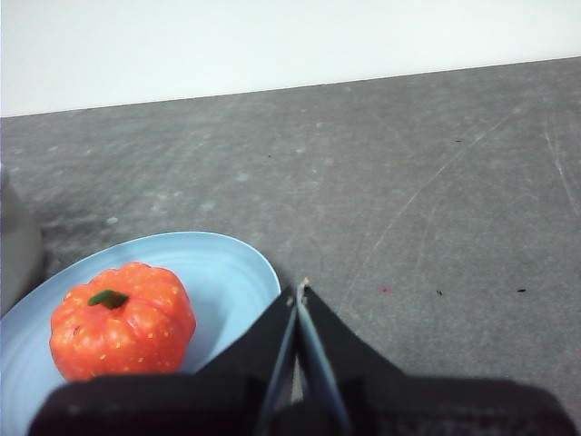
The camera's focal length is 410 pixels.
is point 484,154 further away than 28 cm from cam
yes

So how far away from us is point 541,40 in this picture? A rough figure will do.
66 cm

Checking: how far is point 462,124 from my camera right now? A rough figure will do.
51 cm

